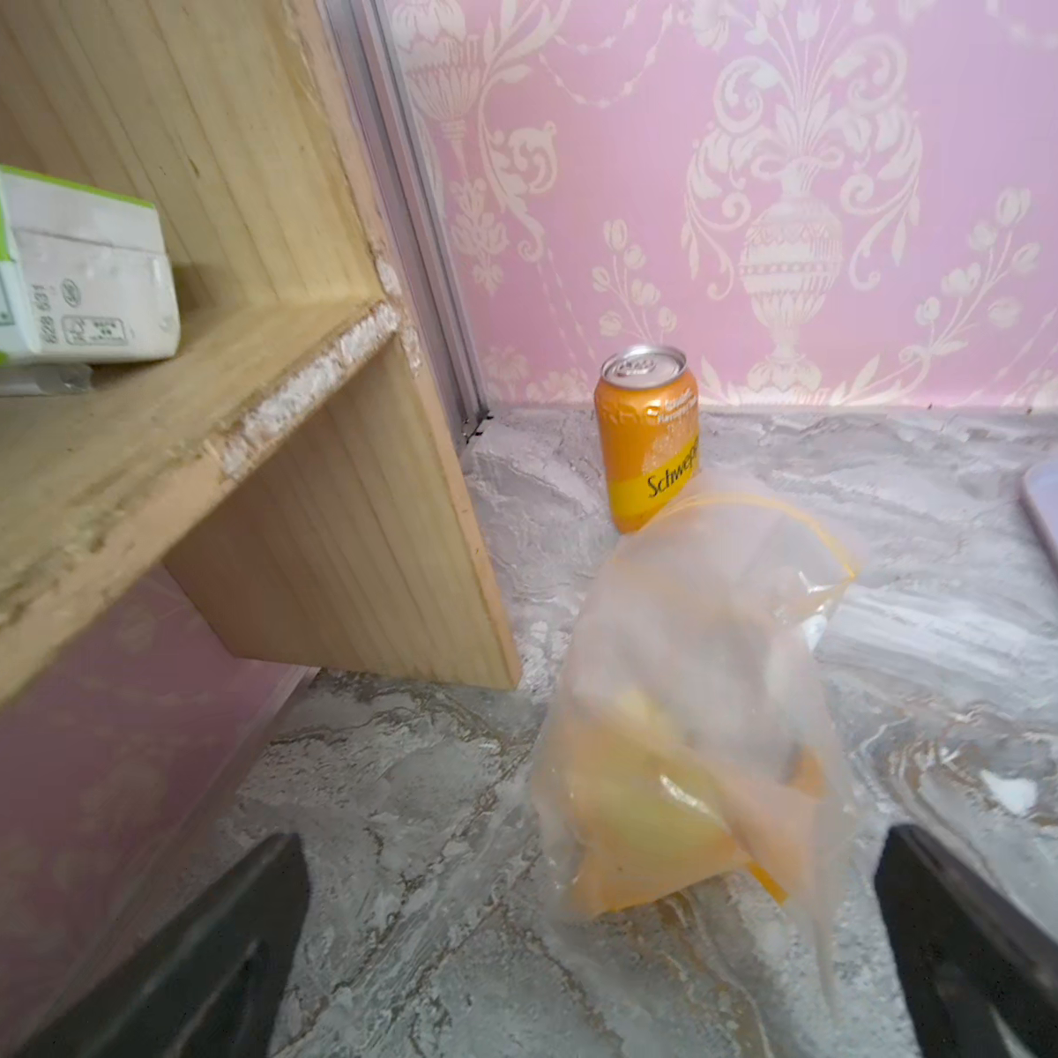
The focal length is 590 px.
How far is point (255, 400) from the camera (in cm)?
16.1
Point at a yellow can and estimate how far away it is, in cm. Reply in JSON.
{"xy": [645, 387], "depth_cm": 34.5}
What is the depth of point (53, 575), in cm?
11.6
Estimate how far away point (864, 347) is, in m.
0.513
